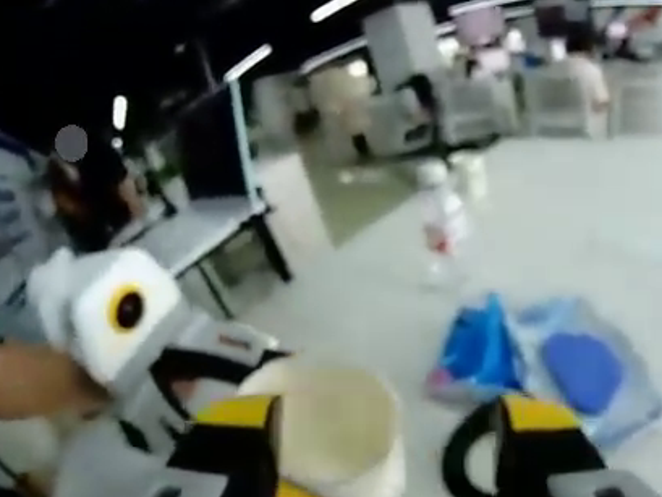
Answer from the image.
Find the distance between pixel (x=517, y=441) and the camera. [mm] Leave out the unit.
73

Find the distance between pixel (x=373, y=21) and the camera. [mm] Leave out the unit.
4776

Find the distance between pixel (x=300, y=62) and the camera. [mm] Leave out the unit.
5367

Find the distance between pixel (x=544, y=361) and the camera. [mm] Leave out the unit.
283

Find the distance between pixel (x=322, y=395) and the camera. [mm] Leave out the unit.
148

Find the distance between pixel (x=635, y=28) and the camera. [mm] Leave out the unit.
2713

